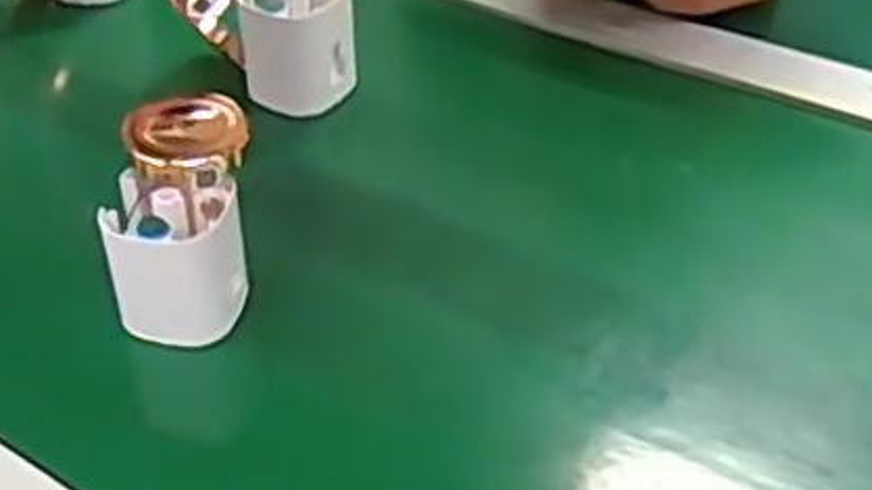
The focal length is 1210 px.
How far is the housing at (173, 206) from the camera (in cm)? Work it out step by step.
Edge pixels: (173, 96), (173, 348)
True span: about 11.2 cm
Apparent span = 348 - 96 = 252 px
Depth = focal length * true span / apparent span = 1210 * 11.2 / 252 = 53.8 cm
